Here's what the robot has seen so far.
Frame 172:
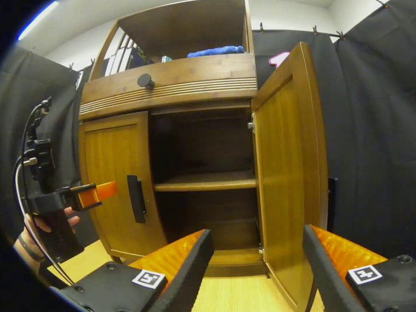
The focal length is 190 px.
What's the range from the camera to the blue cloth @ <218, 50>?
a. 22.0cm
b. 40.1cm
a
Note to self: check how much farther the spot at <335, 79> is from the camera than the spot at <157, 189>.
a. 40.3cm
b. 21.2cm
b
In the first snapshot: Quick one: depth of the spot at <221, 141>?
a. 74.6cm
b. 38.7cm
b
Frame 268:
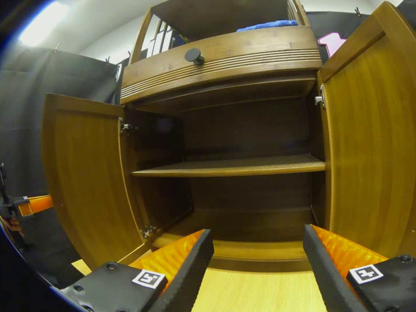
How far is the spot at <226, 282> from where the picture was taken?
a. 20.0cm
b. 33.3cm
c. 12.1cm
a
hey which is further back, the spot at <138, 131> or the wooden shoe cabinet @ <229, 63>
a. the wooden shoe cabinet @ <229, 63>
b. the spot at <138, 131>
b
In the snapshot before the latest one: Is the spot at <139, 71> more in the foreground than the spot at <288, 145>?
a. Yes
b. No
b
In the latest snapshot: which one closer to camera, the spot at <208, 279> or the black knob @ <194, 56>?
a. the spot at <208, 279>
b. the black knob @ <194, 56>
b
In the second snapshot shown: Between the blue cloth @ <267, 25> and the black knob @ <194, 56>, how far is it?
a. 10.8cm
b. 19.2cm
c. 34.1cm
a
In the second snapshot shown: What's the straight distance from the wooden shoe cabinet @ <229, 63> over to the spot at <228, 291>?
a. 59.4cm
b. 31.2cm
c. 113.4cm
b
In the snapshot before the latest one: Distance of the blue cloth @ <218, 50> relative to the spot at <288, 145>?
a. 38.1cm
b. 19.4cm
b
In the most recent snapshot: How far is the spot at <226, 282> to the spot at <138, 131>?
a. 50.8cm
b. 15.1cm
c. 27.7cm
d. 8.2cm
c
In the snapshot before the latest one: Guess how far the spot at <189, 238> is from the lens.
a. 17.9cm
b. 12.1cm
b
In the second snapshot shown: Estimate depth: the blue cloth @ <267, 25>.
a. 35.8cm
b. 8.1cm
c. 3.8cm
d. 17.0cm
d
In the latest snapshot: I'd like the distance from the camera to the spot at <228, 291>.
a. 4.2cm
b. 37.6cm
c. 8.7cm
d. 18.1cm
d
